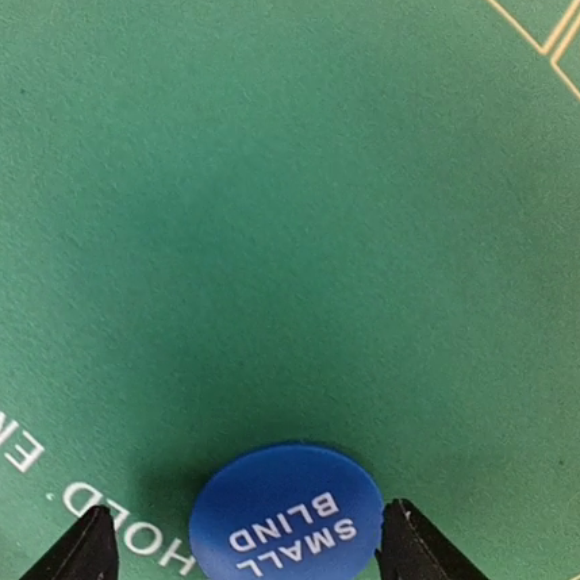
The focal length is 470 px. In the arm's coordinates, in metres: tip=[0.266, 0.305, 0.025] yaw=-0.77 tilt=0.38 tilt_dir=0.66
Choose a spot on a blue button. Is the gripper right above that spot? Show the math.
Blue button: pixel (285, 522)
Where the gripper would land: (248, 513)
Gap right in the image ≈ 0.008 m
Gap up in the image ≈ -0.003 m
Image right, in the arm's axes = (cos(yaw), sin(yaw)) = (cos(-0.77), sin(-0.77)) = (0.718, -0.696)
Image up, in the arm's axes = (-sin(yaw), cos(yaw)) = (0.696, 0.718)
Move = gap right · image right + gap up · image up = 0.008 · (0.718, -0.696) + (-0.003) · (0.696, 0.718) = (0.004, -0.008) m
Target = tip + move = (0.266, 0.305) + (0.004, -0.008) = (0.270, 0.297) m
Distance to move = √(0.004² + (-0.008)²) = 0.009 m
Lined up (within 0.02 m)? 0.009 < 0.02, so yes
